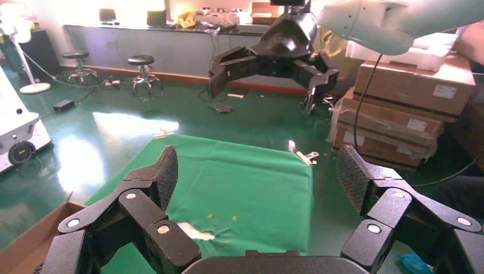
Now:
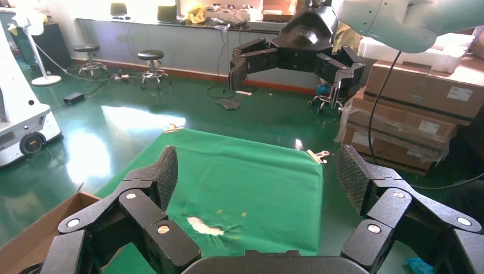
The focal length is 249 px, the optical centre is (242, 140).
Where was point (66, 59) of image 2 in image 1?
[55, 66]
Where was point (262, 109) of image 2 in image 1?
[254, 112]
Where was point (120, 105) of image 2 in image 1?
[111, 111]
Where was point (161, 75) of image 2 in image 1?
[152, 80]
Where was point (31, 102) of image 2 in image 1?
[19, 111]
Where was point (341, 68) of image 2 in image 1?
[316, 74]
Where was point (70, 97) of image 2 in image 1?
[60, 105]
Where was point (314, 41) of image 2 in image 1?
[291, 48]
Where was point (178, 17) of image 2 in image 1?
[168, 22]
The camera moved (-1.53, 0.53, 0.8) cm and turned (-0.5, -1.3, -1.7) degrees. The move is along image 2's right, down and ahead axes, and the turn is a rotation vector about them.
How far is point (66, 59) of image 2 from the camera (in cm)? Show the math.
Match in image 1: (55, 66)
Lens distortion: small
Without the rotation = (55, 66) rotated by (0.5, 1.3, 1.7) degrees = (65, 60)
Disparity in x = 65 - 66 = -1 px, too small to triangulate
Depth by eye: about 340.5 cm
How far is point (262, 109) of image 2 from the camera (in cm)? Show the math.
Match in image 1: (254, 112)
Lens distortion: small
Without the rotation = (254, 112) rotated by (0.5, 1.3, 1.7) degrees = (261, 110)
Disparity in x = 261 - 262 = -1 px, too small to triangulate
Depth by eye: about 250.2 cm
